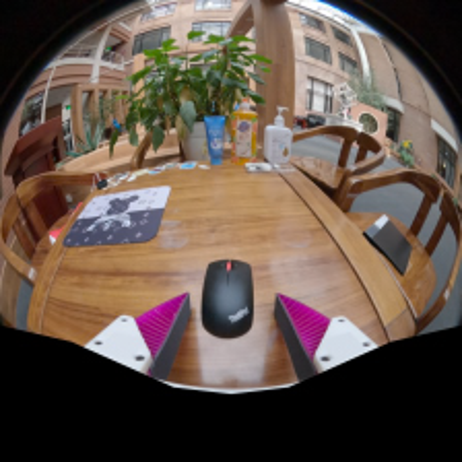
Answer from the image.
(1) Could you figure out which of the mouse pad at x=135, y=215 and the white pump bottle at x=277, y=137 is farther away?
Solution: The white pump bottle
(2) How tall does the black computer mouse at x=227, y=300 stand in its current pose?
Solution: Roughly 0.027 m
